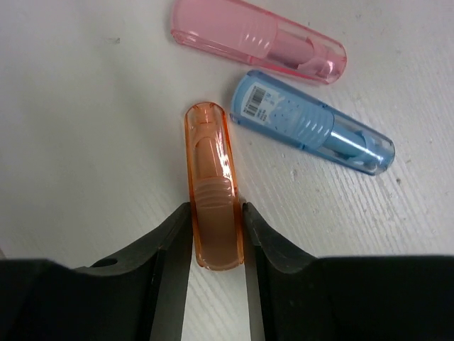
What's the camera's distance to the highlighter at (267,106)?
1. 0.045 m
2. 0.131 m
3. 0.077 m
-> 2
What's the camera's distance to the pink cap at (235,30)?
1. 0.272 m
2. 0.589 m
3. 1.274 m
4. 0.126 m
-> 4
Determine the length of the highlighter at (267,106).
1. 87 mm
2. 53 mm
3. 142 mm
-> 1
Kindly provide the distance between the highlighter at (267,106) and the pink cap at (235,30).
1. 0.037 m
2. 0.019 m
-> 1
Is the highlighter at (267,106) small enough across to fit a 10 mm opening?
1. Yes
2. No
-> 2
